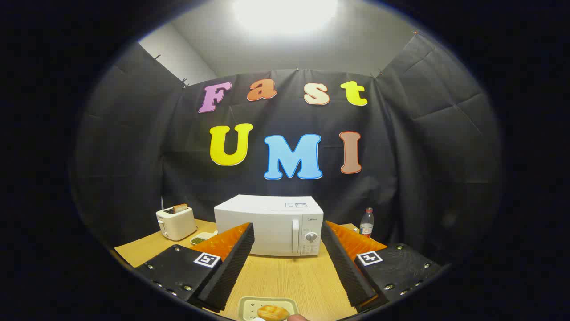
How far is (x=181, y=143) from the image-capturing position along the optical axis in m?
0.859

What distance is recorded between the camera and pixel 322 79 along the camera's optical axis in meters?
0.925

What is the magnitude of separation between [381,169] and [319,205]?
1.549 ft

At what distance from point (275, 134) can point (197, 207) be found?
0.782m

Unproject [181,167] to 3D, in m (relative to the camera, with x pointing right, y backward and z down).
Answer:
(-0.774, -0.838, 0.012)

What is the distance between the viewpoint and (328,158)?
85.8 centimetres

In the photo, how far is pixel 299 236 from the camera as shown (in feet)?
1.523

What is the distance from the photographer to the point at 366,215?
519 millimetres

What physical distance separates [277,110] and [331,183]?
2.107 feet

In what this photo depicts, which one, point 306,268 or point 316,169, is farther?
point 316,169

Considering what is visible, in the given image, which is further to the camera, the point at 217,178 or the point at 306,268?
the point at 217,178

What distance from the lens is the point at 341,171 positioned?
33.40 inches

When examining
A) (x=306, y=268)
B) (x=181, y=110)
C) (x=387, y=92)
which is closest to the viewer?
(x=306, y=268)

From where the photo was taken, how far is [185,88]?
906mm

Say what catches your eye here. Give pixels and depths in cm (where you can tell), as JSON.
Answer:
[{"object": "bright ceiling lamp", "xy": [285, 13]}, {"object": "wooden tabletop", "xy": [285, 278]}, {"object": "white toaster", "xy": [176, 223], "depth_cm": 47.1}, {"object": "pale square plate", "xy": [246, 305]}, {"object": "clear plastic bottle", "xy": [366, 222]}, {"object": "small white dish", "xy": [200, 240]}]

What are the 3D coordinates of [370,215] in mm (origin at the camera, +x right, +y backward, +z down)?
(339, -510, 233)

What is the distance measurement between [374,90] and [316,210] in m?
1.102

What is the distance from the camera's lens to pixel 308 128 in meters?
0.884
